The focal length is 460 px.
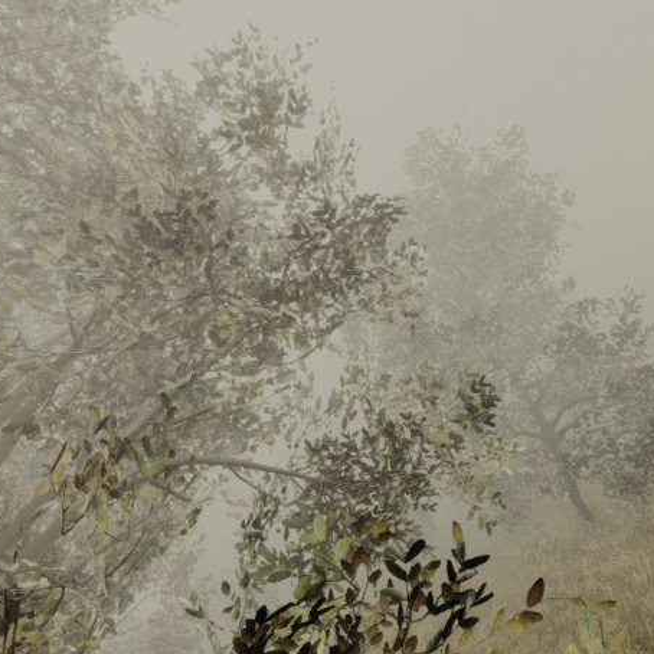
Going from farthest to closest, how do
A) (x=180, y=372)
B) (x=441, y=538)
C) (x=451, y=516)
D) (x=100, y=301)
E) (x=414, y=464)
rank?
1. (x=451, y=516)
2. (x=441, y=538)
3. (x=414, y=464)
4. (x=180, y=372)
5. (x=100, y=301)

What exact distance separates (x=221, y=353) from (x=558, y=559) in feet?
44.1

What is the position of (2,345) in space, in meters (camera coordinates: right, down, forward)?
(-3.75, 0.17, 5.56)

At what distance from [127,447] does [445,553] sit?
25507 millimetres

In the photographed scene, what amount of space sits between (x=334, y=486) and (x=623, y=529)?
13107mm

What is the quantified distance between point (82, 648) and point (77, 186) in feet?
17.9

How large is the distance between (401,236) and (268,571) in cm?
1621

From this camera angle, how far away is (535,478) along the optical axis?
2050 cm

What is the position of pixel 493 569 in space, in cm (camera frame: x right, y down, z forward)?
(620, 885, 1763)

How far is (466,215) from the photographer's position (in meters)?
15.9

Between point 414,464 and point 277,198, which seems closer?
point 277,198

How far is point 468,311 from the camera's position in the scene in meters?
18.3

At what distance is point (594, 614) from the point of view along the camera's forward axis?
11.1 meters

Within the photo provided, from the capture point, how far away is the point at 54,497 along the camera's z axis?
6168mm

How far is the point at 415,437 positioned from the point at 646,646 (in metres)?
8.00

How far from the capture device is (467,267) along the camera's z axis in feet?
55.6

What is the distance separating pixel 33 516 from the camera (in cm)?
298

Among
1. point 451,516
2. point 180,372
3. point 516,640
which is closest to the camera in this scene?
point 180,372

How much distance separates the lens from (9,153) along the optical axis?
229 inches

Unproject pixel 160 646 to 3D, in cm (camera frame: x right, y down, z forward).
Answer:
(-537, 1029, 1631)

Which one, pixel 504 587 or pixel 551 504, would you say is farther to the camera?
pixel 551 504

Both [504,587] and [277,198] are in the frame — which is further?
[504,587]

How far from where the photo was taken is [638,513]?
49.2 ft
